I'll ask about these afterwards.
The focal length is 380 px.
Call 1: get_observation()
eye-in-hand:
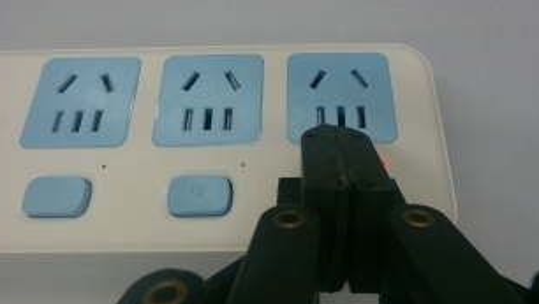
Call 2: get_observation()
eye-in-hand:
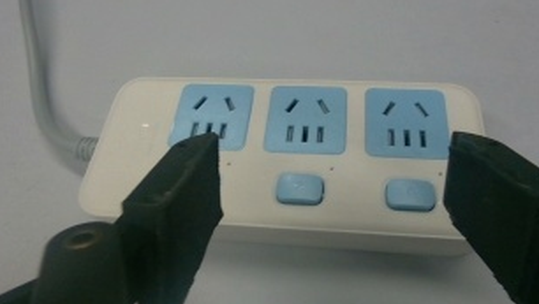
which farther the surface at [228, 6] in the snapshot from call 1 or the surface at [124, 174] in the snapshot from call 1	The surface at [228, 6] in the snapshot from call 1.
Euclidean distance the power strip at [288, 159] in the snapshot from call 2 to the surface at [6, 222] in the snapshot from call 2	14.4 centimeters.
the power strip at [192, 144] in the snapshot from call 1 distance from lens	11.9 centimeters.
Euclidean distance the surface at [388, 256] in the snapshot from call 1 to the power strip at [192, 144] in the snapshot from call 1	6.9 centimeters.
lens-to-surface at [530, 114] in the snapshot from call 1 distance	14.6 centimeters.
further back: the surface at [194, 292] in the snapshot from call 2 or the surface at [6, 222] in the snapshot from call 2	The surface at [6, 222] in the snapshot from call 2.
